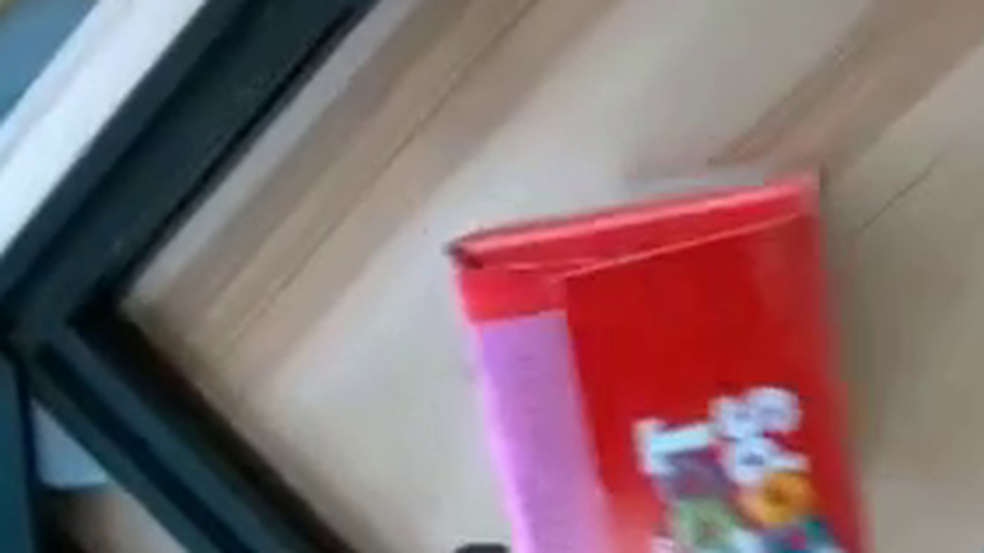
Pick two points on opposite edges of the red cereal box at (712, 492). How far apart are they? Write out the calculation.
Actual size ≈ 3.8 cm
Edges: (512, 522), (848, 472)
Apparent size = sqrt((848 - 512)^2 + (522 - 472)^2) = 340 px
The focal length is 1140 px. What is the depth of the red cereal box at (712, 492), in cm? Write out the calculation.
Distance = focal length * actual size / apparent size = 1140 * 3.8 / 340 = 12.7 cm
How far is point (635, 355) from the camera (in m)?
0.121
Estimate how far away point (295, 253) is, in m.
0.252
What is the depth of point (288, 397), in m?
0.260
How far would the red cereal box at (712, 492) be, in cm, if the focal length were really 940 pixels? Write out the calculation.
Distance = focal length * actual size / apparent size = 940 * 3.8 / 340 = 10.5 cm
